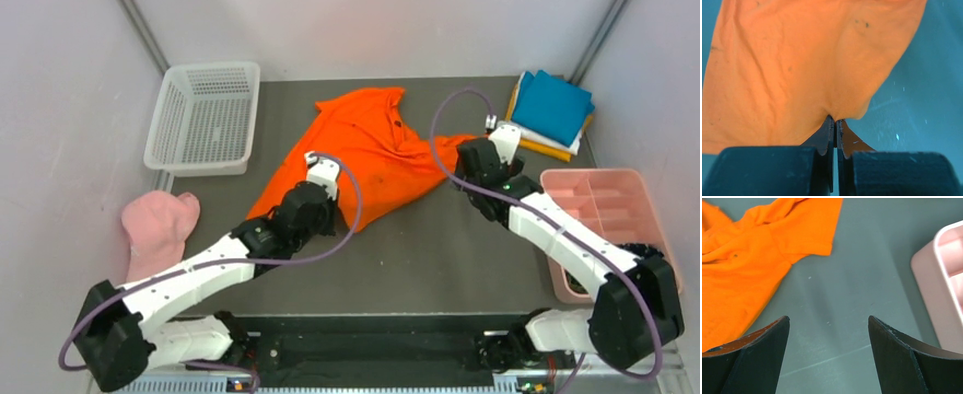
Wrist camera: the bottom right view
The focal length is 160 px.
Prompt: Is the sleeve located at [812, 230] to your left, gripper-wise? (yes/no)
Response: yes

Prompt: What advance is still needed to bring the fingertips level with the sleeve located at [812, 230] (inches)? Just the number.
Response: 7.5

